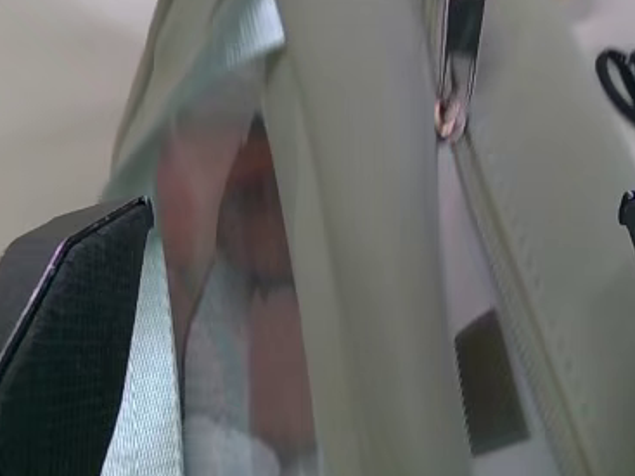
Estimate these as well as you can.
1. What's the distance to the spot at x=386, y=30 from the camera position (centimetres)?
10.5 cm
2. Determine the distance from the spot at x=80, y=274 to the spot at x=352, y=151. Answer in centimetres.
4.0 cm
3. Which object has the greater depth, the spot at x=7, y=371 or the spot at x=558, y=395?
the spot at x=558, y=395
4. Find the distance between the spot at x=353, y=161 and the spot at x=564, y=362. Answer in centimetres.
4.5 cm
5. What's the distance to the spot at x=564, y=362 from the camera position (centimetres)?
10.6 cm
6. Guess how far the spot at x=352, y=151 is from the lens. Answer in centimetres.
9.6 cm
